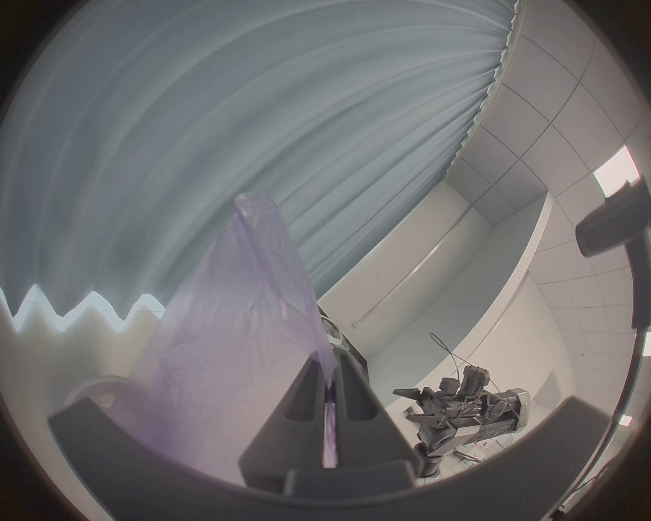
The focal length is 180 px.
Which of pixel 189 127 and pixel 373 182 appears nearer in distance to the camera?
pixel 189 127

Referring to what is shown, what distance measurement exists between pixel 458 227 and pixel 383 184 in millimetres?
1818

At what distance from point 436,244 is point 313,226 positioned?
6.488ft

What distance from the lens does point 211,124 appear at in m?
0.264

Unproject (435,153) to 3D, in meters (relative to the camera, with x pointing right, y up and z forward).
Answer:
(0.876, 0.859, 1.119)

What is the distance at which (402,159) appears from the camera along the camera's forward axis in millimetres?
860

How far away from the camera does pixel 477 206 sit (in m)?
1.898

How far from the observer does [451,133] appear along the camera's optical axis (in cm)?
101.7

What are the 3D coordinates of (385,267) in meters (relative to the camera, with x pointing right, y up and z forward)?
(0.777, -0.078, 2.186)

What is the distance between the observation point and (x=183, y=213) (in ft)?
1.042

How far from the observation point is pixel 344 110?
43.9 centimetres

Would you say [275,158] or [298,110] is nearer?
[298,110]

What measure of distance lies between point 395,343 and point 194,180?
2.277m

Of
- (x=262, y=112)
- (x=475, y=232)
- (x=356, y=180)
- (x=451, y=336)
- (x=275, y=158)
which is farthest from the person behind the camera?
(x=475, y=232)

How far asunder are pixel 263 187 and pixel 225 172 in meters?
0.151

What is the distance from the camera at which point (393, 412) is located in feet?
3.177

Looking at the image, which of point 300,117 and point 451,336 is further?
point 451,336

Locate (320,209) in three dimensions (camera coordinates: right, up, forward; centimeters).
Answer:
(-2.0, 21.9, 73.3)

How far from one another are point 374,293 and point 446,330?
1.021m

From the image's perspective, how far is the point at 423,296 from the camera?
6.665ft

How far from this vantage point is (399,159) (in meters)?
0.840

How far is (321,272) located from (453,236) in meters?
1.891

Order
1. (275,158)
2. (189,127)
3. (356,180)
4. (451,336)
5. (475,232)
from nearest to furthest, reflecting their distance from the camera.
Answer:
(189,127), (275,158), (356,180), (451,336), (475,232)
